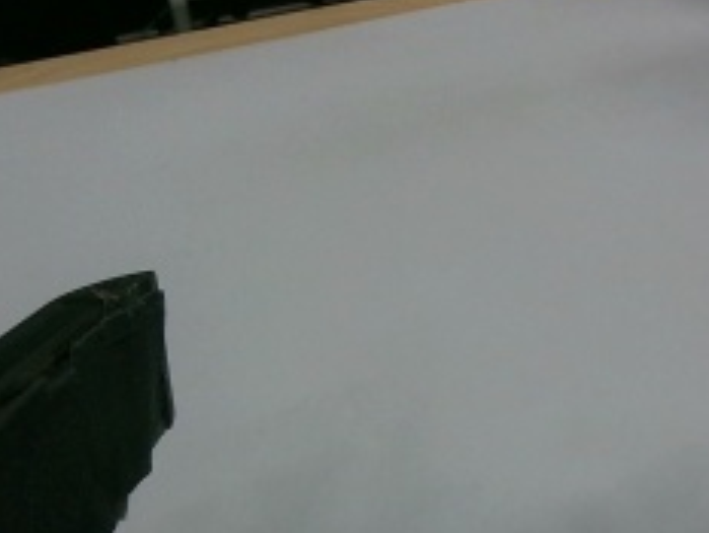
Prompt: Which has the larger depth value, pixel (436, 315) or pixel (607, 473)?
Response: pixel (436, 315)

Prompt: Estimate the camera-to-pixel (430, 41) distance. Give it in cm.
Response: 41.8

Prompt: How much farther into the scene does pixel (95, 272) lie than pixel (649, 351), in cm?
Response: 5.5

